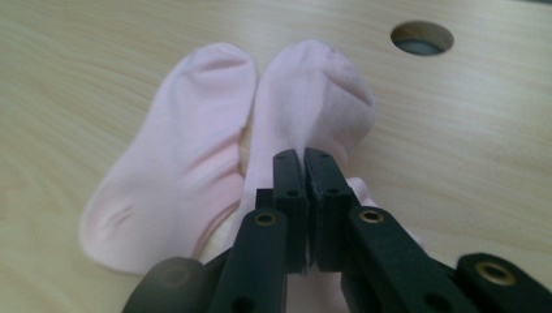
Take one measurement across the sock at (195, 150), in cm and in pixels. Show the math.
Actual size: about 18.0 cm
Opposite edges: (121, 271), (251, 60)
Size in the image = sqrt((251 - 121)^2 + (271 - 60)^2) = 248 px
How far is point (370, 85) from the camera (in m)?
0.216
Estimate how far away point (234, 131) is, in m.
0.201
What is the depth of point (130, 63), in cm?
25.7
